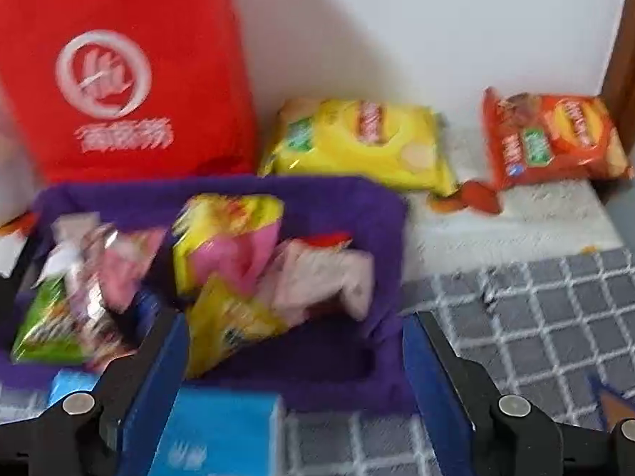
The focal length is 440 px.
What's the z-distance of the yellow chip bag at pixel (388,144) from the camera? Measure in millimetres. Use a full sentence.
The yellow chip bag at pixel (388,144) sits 426 millimetres from the camera.
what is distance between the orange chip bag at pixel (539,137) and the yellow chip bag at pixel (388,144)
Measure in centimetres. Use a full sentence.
In the real scene, the orange chip bag at pixel (539,137) and the yellow chip bag at pixel (388,144) are separated by 17.2 centimetres, point to point.
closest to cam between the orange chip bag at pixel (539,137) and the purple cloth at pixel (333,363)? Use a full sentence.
Between the orange chip bag at pixel (539,137) and the purple cloth at pixel (333,363), the one closer to the camera is the purple cloth.
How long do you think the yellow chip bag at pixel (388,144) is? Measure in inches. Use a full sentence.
The longest visible dimension of the yellow chip bag at pixel (388,144) is 6.6 inches.
